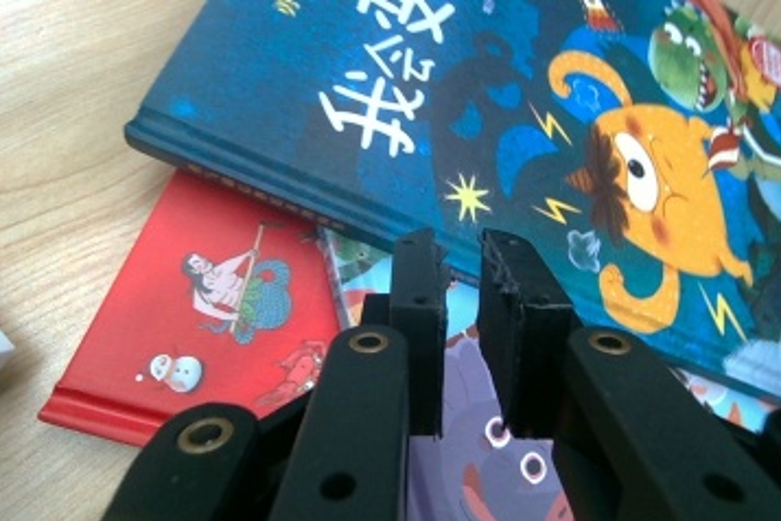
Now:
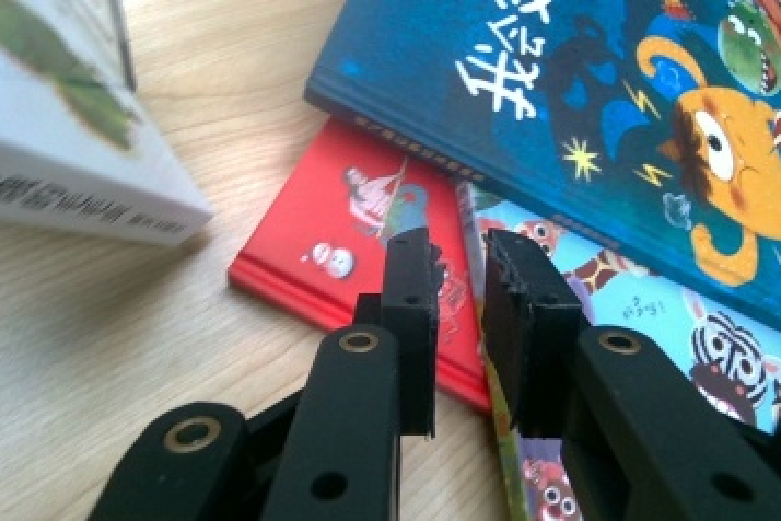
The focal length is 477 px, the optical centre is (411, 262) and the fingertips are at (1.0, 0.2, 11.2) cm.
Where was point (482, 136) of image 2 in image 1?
[344, 178]
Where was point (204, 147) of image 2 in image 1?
[12, 256]
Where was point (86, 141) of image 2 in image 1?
out of view
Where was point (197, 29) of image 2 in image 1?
out of view
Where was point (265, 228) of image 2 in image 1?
[91, 345]
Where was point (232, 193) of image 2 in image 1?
[54, 306]
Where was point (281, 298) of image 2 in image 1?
[113, 432]
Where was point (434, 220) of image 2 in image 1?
[299, 298]
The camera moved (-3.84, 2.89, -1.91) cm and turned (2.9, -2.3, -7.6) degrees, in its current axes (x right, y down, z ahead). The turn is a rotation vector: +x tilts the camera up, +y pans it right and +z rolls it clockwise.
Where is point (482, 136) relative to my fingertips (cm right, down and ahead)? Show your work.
Match in image 1: (344, 178)
Lens distortion: small
Corrected for the turn = (344, 178) rotated by (-2.9, 2.3, 7.6) degrees = (374, 196)
Disparity in x = 374 - 482 = -108 px
Pixels from centre = 374 - 411 = -37 px
Depth = (focal length · move right - pixels from centre · move ahead) / disparity = (477 · (-3.84) - (-37) · (-1.91)) / (-108) = (-1831.68 - 70.67) / (-108) = -1902.35 / (-108) = 17.6 cm
Right of the camera = (x - centre x) · depth / focal length = (482 - 411) · 17.6 / 477 = 2.6 cm
Down from the camera = (y - centre y) · depth / focal length = (136 - 262) · 17.6 / 477 = -4.6 cm
From the fingertips = (right, down, depth) - fingertips = (2.6, -4.6, 17.6) - (1.0, 0.2, 11.2) = (1.6, -4.8, 6.4) cm
If I closed now, would that point be between the fingertips? no
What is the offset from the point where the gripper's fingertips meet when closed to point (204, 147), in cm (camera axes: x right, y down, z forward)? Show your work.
Match in image 1: (12, 256)
Lens distortion: small
Corrected for the turn = (12, 256) rotated by (-2.9, 2.3, 7.6) degrees = (47, 230)
Disparity in x = 47 - 204 = -157 px
Pixels from centre = 47 - 411 = -364 px
Depth = (focal length · move right - pixels from centre · move ahead) / disparity = (477 · (-3.84) - (-364) · (-1.91)) / (-157) = (-1831.68 - 695.24) / (-157) = -2526.92 / (-157) = 16.1 cm
Right of the camera = (x - centre x) · depth / focal length = (204 - 411) · 16.1 / 477 = -7.0 cm
Down from the camera = (y - centre y) · depth / focal length = (147 - 262) · 16.1 / 477 = -3.9 cm
From the fingertips = (right, down, depth) - fingertips = (-7.0, -3.9, 16.1) - (1.0, 0.2, 11.2) = (-8.0, -4.1, 4.9) cm
If I closed now, would that point be between the fingertips? no
